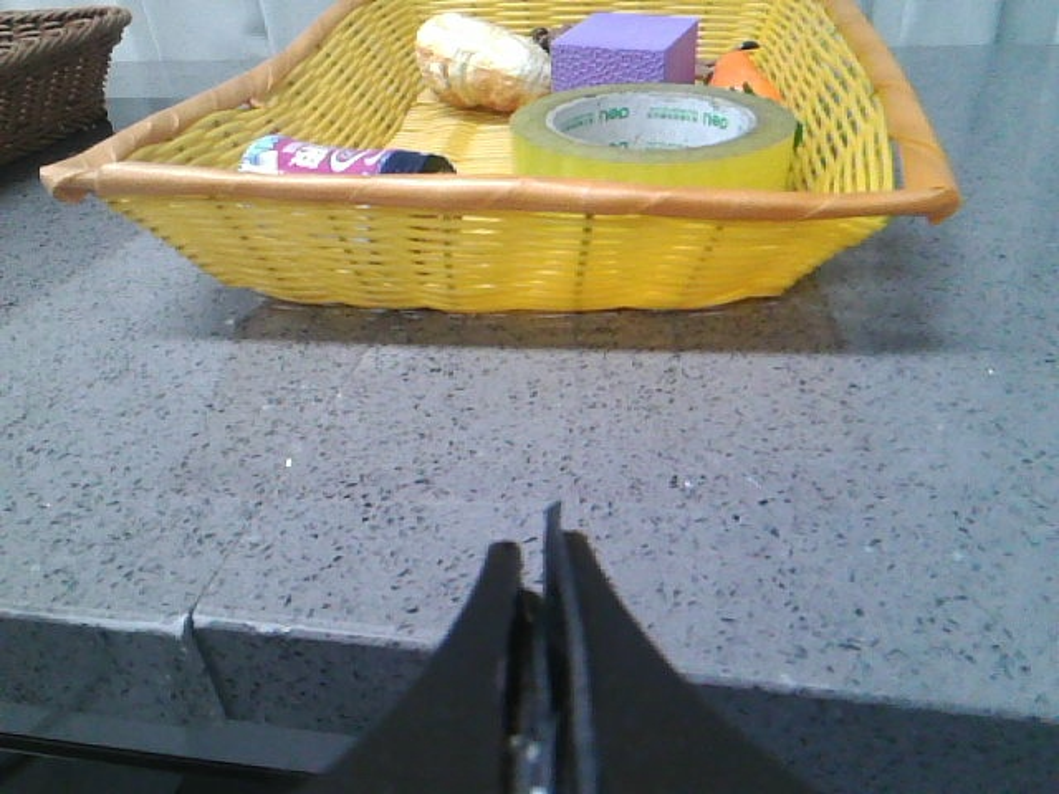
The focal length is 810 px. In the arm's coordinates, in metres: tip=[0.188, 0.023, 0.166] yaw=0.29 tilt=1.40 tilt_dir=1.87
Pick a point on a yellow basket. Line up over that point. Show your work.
Yellow basket: pixel (498, 189)
Where the gripper would land: below the image
Error right in the image ≈ -0.010 m
Error up in the image ≈ 0.162 m
Image right, in the arm's axes = (cos(yaw), sin(yaw)) = (cos(0.29), sin(0.29)) = (0.958, 0.286)
Image up, in the arm's axes = (-sin(yaw), cos(yaw)) = (-0.286, 0.958)
Move = error right * image right + error up * image up = -0.010 * (0.958, 0.286) + 0.162 * (-0.286, 0.958) = (-0.056, 0.152) m
Goal = tip + move = (0.188, 0.023) + (-0.056, 0.152) = (0.132, 0.175) m
Length of the move = sqrt((-0.056)^2 + 0.152^2) = 0.162 m
Lined up before the move (within 0.02 m)? 0.162 >= 0.02, so no
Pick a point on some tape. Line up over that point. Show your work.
Tape: pixel (654, 136)
Where the gripper would land: below the image
Error right in the image ≈ 0.054 m
Error up in the image ≈ 0.287 m
Image right, in the arm's axes = (cos(yaw), sin(yaw)) = (cos(0.29), sin(0.29)) = (0.958, 0.286)
Image up, in the arm's axes = (-sin(yaw), cos(yaw)) = (-0.286, 0.958)
Move = error right * image right + error up * image up = 0.054 * (0.958, 0.286) + 0.287 * (-0.286, 0.958) = (-0.030, 0.290) m
Goal = tip + move = (0.188, 0.023) + (-0.030, 0.290) = (0.158, 0.313) m
Length of the move = sqrt((-0.030)^2 + 0.290^2) = 0.292 m
Lined up before the move (within 0.02 m)? 0.292 >= 0.02, so no
